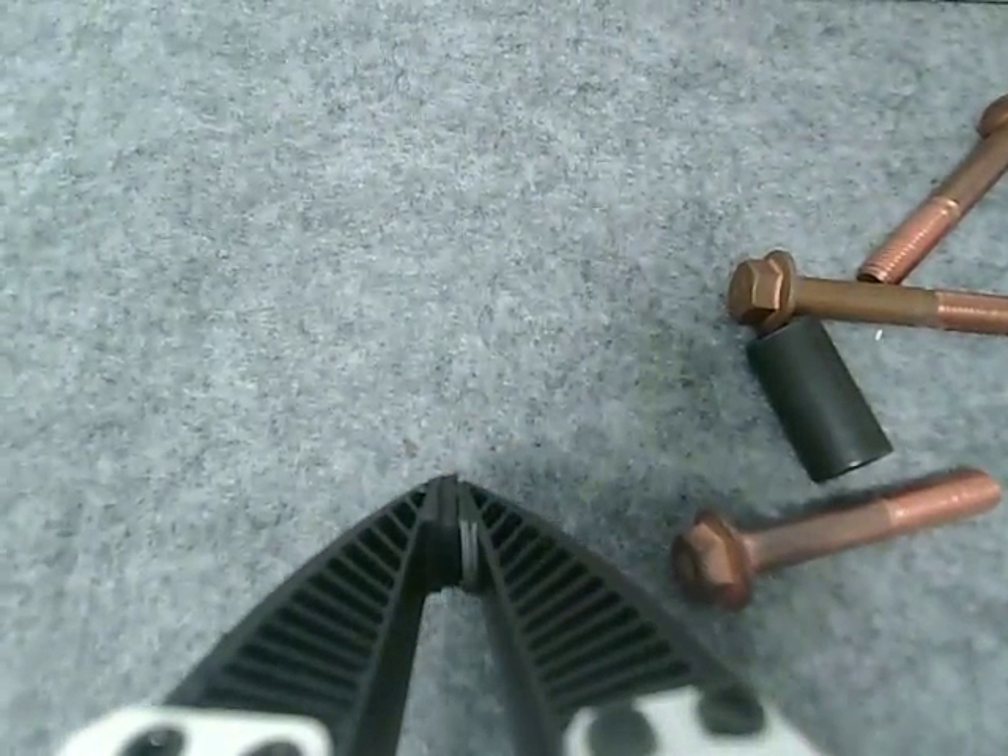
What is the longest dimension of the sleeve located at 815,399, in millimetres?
~34 mm
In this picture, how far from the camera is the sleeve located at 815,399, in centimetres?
~15.7 cm
